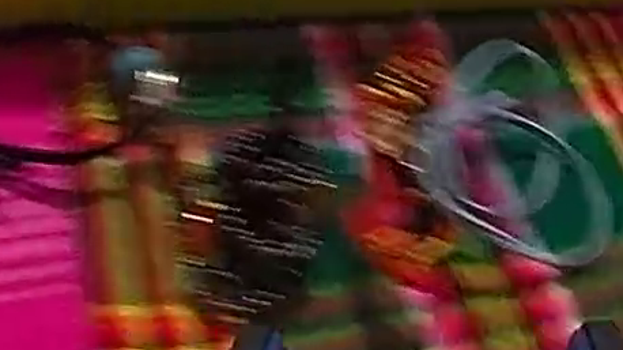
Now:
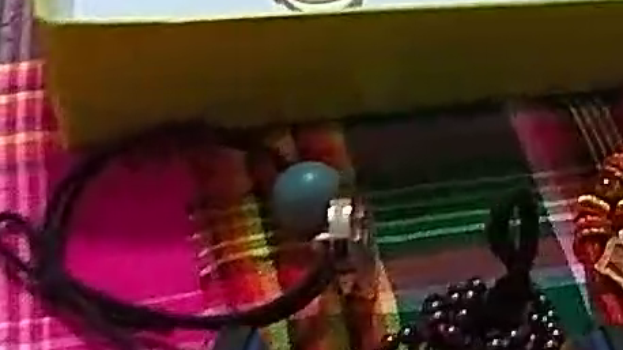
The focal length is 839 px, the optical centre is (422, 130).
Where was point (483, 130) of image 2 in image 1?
[297, 38]
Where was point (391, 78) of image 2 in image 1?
out of view
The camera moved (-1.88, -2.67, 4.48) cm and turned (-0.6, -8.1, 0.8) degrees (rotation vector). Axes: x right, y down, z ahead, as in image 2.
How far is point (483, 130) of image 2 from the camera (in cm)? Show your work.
Same point in image 1: (297, 38)
Lens distortion: small
With the camera's turn undone = (297, 38) rotated by (0.6, 8.1, -0.8) degrees = (415, 31)
Disparity in y = 31 − 130 = -99 px
Pixels from centre = 31 − 130 = -99 px
Depth = (focal length × move down − pixels from centre × move ahead) ÷ disparity = (839 × (-2.67) − (-99) × 4.48) ÷ (-99) = (-2240.13 − (-443.52)) ÷ (-99) = -1796.61 ÷ (-99) = 18.1 cm
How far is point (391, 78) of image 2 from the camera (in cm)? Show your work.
Same point in image 1: out of view, so can't triangulate
Depth by eye ≈ 16.5 cm
